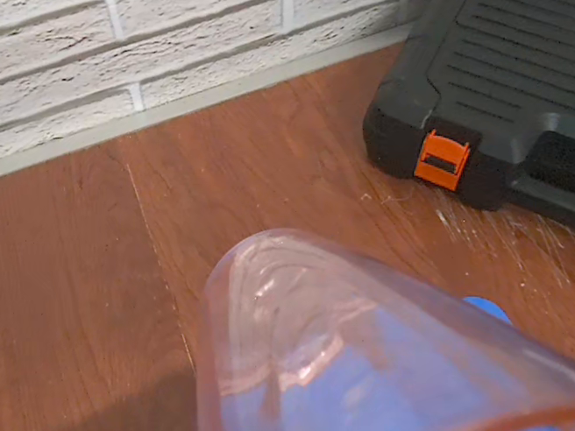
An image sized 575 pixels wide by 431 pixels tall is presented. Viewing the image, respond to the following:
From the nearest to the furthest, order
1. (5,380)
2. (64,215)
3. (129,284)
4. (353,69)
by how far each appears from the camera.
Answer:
(5,380), (129,284), (64,215), (353,69)

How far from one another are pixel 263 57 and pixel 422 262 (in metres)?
0.278

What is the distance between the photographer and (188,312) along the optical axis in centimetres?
47.9

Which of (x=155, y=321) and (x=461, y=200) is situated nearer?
(x=155, y=321)

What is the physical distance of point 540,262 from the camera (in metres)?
0.509

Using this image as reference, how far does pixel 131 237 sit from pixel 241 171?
0.386 feet

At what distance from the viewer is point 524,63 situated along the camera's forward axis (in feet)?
1.713

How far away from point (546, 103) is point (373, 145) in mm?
138

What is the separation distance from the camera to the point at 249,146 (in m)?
0.574

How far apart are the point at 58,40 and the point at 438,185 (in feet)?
1.205

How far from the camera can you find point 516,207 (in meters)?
0.538

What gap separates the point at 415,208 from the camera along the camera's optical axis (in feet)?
1.762

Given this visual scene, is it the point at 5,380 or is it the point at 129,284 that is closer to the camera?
the point at 5,380

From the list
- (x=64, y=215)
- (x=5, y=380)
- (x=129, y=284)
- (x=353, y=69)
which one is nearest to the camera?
(x=5, y=380)

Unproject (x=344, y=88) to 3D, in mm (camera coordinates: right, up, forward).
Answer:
(54, 119, 614)

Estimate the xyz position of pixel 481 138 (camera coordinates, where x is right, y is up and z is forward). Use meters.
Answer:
(0.149, 0.055, 0.482)

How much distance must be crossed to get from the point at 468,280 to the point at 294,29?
0.308 meters

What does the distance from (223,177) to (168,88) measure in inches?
5.22

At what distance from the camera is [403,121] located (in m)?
0.496

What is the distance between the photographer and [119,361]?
17.91 inches

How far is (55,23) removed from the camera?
514 mm

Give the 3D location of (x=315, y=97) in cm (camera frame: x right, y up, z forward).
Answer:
(2.5, 11.0, 60.8)
